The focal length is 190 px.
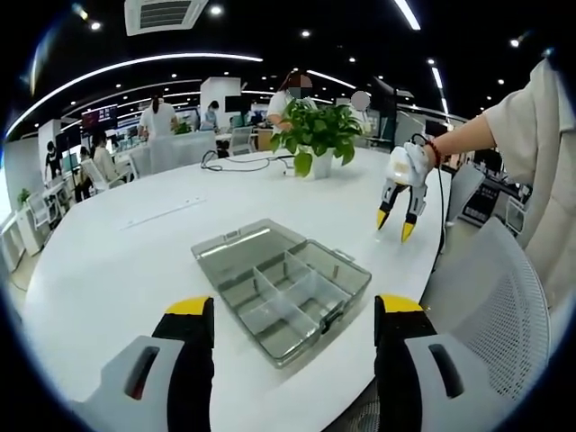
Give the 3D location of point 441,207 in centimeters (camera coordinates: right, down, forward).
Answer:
(55.7, -2.9, 55.1)

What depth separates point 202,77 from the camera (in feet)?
13.38

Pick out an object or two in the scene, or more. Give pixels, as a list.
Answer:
- box (283, 288)

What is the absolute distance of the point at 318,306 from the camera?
23.4 cm

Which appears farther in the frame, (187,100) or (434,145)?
(187,100)

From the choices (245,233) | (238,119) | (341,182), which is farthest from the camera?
(238,119)

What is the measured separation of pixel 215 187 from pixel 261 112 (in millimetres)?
5666

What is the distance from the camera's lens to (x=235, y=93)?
15.639 ft

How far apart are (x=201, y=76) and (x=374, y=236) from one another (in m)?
6.21

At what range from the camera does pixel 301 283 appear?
216 millimetres

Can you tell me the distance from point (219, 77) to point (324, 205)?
590.8 centimetres

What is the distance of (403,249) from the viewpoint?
1.125 ft

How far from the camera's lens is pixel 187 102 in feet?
15.43

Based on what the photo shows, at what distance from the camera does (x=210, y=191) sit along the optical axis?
0.60 m

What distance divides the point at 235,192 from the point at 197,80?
6.05 meters

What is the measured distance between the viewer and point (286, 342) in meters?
0.18

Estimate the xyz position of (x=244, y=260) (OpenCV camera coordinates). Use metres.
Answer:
(-0.072, 0.068, 0.273)

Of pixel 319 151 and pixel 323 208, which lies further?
pixel 319 151
